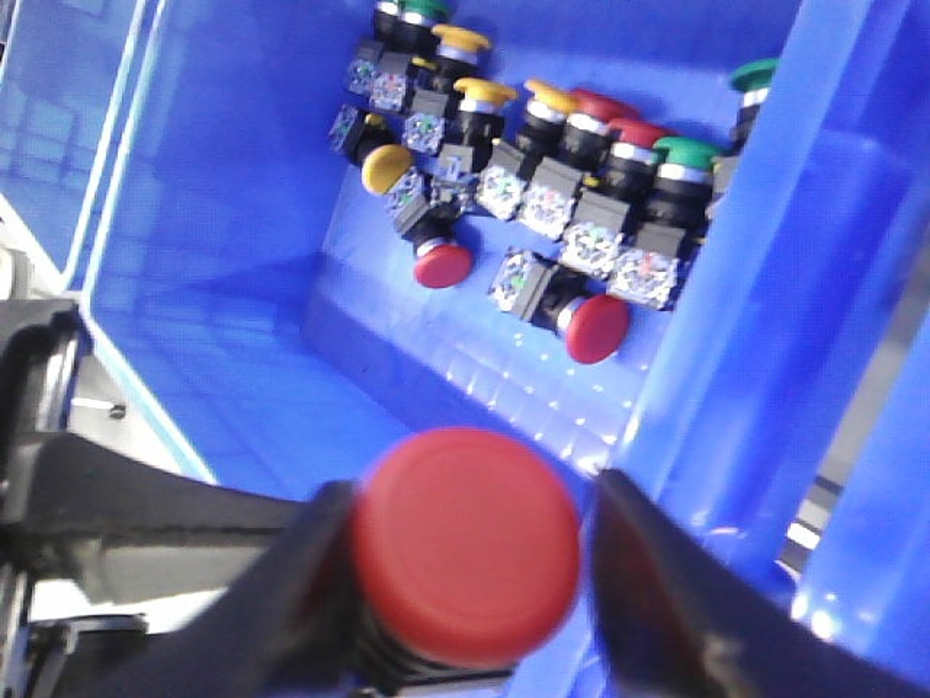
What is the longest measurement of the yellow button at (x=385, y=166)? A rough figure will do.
36 millimeters
